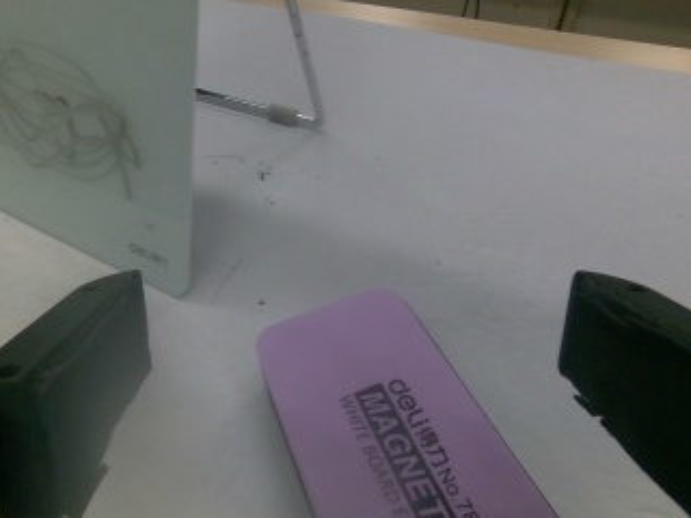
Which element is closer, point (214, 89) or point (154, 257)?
point (154, 257)

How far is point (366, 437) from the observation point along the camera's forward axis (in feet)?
0.401

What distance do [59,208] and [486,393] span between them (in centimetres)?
19.7

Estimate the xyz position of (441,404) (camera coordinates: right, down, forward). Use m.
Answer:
(0.026, 0.039, 0.129)

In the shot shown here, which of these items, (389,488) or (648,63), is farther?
(648,63)

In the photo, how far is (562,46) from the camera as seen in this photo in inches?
16.02

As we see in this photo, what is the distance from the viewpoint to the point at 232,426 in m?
0.152

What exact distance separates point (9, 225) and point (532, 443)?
0.817 ft

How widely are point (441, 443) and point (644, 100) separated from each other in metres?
0.277

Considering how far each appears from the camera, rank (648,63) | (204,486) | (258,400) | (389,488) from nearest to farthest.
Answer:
(389,488)
(204,486)
(258,400)
(648,63)

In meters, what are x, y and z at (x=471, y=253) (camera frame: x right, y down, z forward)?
(0.054, -0.002, 0.209)

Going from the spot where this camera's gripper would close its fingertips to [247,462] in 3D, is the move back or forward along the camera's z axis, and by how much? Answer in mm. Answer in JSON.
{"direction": "forward", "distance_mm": 31}

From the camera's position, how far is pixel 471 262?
0.674 feet

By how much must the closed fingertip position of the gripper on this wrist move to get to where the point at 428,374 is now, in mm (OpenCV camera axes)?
(23, 26, 22)

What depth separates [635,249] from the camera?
0.212 meters

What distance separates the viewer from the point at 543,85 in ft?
1.029

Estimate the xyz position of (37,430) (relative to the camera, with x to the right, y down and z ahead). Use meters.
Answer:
(-0.040, 0.022, 0.058)

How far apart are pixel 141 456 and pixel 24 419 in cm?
10.0

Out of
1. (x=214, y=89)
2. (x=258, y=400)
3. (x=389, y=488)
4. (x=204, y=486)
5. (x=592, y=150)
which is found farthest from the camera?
(x=214, y=89)

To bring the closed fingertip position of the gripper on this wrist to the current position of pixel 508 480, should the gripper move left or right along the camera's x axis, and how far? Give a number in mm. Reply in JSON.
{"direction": "right", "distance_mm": 38}

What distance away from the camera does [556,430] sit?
0.154 m

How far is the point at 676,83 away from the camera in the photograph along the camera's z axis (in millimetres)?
310

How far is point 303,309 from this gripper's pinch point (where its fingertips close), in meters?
0.077

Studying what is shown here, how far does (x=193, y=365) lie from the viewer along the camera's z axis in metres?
0.168

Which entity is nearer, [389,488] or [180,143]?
[389,488]

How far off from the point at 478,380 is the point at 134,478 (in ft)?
0.382

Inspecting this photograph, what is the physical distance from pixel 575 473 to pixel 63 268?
212 mm
